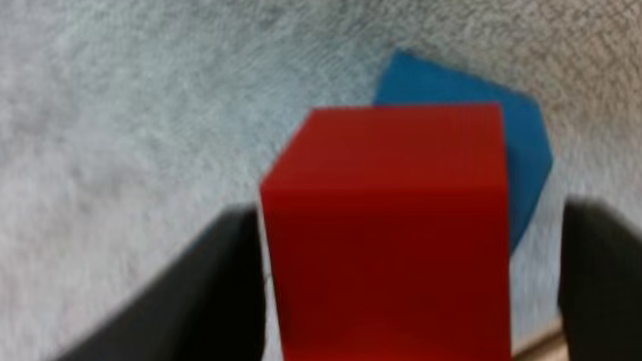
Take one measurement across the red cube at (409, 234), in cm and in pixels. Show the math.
True size: about 3.6 cm
Edge pixels: (267, 236), (508, 234)
Size in pixels = sqrt((508 - 267)^2 + (236 - 234)^2) = 241 px
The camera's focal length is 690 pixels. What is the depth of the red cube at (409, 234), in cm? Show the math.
Depth = focal length * true size / size in pixels = 690 * 3.6 / 241 = 10.3 cm
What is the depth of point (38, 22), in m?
0.191
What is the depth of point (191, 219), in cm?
21.2
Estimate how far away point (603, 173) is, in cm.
19.1
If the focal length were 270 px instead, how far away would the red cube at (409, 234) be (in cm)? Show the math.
Depth = focal length * true size / size in pixels = 270 * 3.6 / 241 = 4.0 cm
